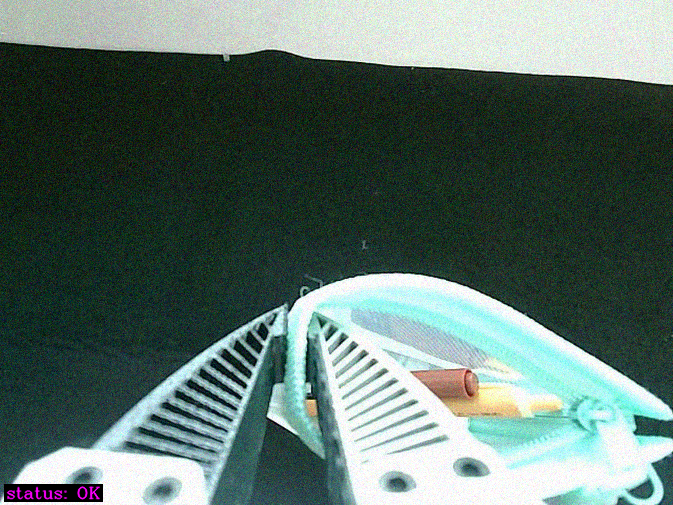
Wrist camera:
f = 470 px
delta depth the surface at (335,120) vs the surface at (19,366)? 6.2 cm.
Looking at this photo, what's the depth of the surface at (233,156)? 35.1 cm.
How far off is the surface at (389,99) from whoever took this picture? 36.7 cm.
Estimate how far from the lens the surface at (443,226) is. 32.7 cm.
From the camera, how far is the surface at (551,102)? 36.2 cm.
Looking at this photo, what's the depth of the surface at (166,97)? 37.3 cm.
